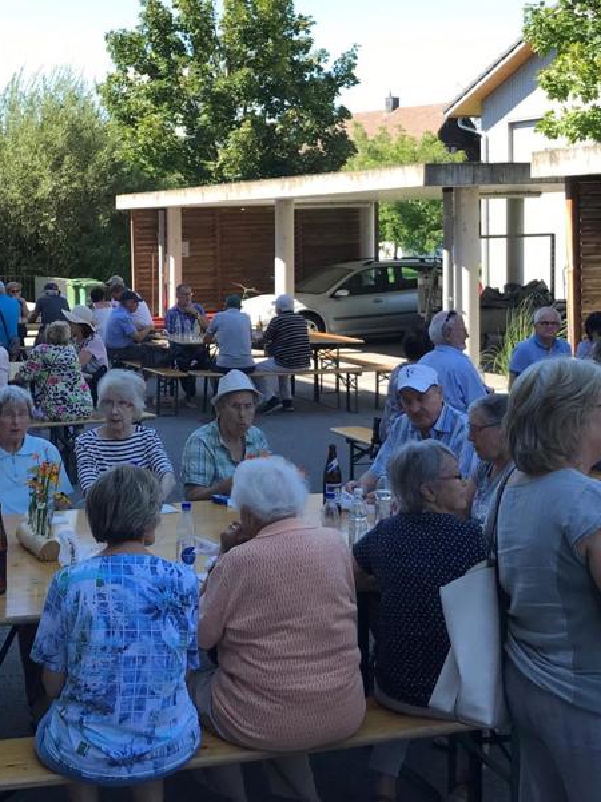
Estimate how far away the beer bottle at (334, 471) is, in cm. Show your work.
Edges: (331, 443), (331, 498)
Real span: about 24.4 cm
Span in the image = 498 - 443 = 55 px
Focal length: about 1330 px
Depth = focal length * real span / span in the image = 1330 * 24.4 / 55 = 590.0 cm
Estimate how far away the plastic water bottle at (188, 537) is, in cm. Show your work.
Edges: (187, 501), (187, 565)
Real span: about 24.3 cm
Span in the image = 565 - 501 = 64 px
Depth = focal length * real span / span in the image = 1330 * 24.3 / 64 = 505.0 cm
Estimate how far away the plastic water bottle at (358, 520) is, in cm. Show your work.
Edges: (370, 504), (351, 544)
Real span: about 17.3 cm
Span in the image = sqrt((370 - 351)^2 + (544 - 504)^2) = 44 px
Depth = focal length * real span / span in the image = 1330 * 17.3 / 44 = 522.9 cm
